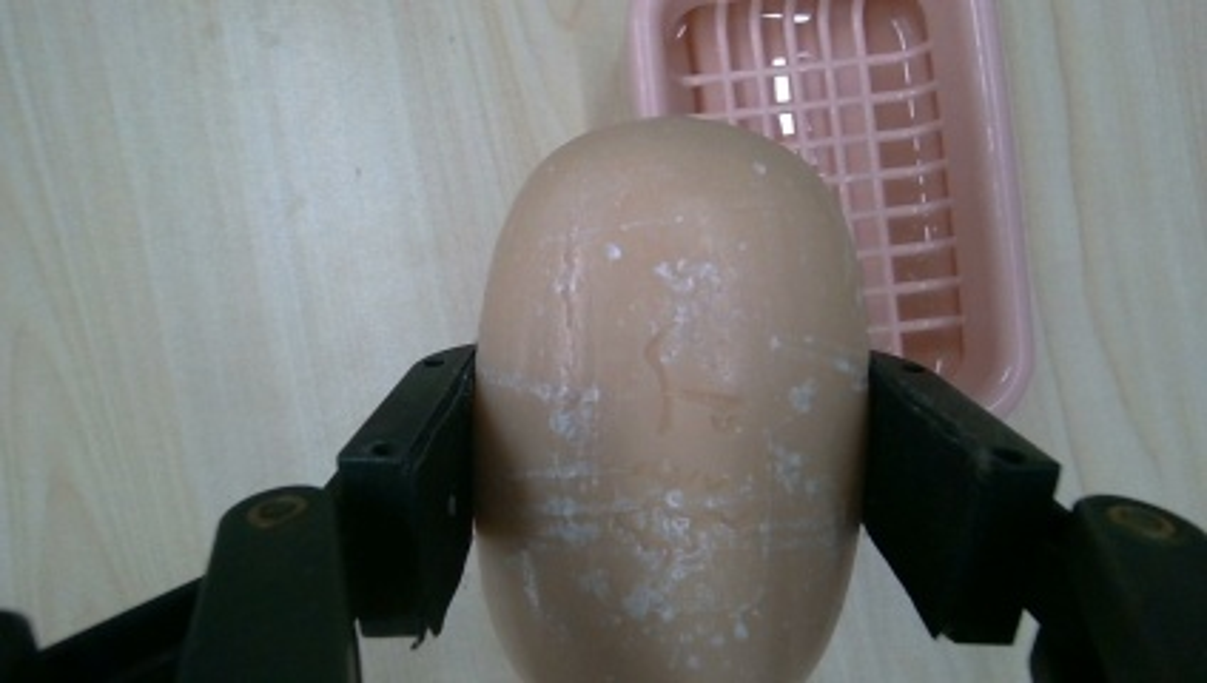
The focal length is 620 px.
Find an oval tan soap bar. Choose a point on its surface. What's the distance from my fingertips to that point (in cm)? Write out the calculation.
Where the fingertips would meet: at (651, 377), depth ≈ 11.2 cm
Oval tan soap bar: at (673, 399), depth ≈ 7.2 cm
Ahead = object depth - fingertip depth = 7.2 - 11.2 = -4.0 cm
Right of the fingertips ≈ -0.1 cm
Down from the fingertips ≈ 0.0 cm
Total distance = √(ahead² + right² + down²) = √((-4.0)² + (-0.1)² + 0.0²) = 4.0 cm
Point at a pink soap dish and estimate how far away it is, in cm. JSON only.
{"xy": [861, 78], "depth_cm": 15.6}
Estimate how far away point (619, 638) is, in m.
0.073
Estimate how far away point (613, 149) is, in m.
0.079
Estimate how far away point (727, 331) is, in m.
0.072
